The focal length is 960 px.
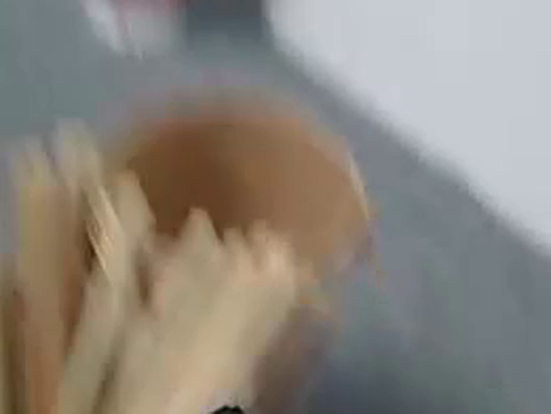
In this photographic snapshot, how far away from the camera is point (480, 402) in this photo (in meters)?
0.451

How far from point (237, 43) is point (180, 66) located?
0.048 m

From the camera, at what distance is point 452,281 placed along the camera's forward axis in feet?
1.647

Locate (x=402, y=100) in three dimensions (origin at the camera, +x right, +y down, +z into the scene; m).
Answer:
(0.081, -0.068, 0.610)

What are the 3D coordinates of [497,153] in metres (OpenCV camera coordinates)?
(0.132, -0.032, 0.569)

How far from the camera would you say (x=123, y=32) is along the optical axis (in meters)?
0.654

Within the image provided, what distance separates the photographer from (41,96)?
0.600m

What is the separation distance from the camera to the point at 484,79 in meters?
0.553

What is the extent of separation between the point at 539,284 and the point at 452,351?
7.5 centimetres

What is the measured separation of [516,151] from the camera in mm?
557

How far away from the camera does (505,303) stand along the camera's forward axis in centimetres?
49.8

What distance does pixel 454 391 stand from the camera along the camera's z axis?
1.484 feet

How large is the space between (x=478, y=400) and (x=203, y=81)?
0.954 ft

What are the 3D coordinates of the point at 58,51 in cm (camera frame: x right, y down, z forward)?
(-14.2, -10.1, 63.2)

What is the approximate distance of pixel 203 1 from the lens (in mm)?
694
